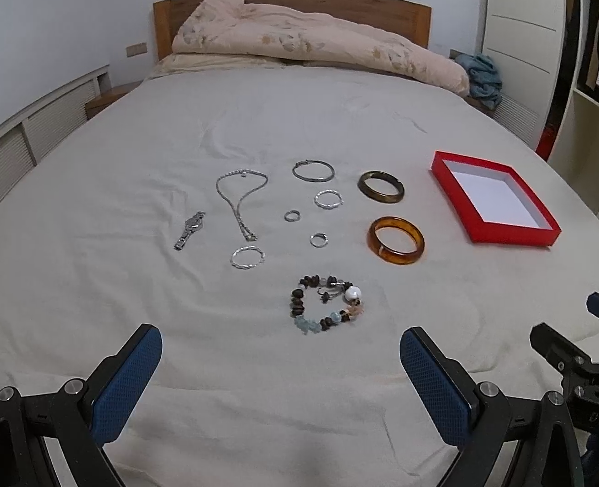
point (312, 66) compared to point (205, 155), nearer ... point (205, 155)
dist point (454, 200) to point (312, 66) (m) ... 1.19
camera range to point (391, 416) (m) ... 0.19
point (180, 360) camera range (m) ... 0.22
